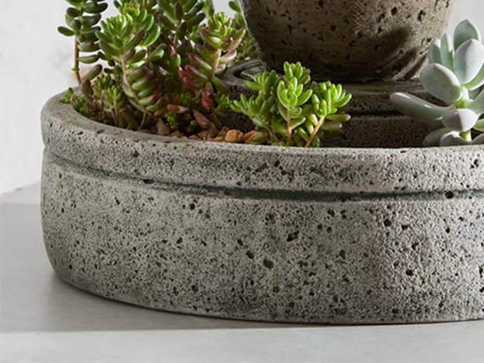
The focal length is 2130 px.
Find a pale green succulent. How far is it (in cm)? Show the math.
Location: (463, 90)
Edges: (456, 144), (473, 23)
Apparent span = √((473 − 456)² + (144 − 23)²) = 122 px
Physical span ≈ 7.6 cm
Depth = focal length × physical span / apparent span = 2130 × 7.6 / 122 = 132.7 cm
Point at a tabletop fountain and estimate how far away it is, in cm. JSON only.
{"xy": [367, 143], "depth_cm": 139.3}
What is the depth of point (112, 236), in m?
1.31
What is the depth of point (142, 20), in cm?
134.0
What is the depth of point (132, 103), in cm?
136.6
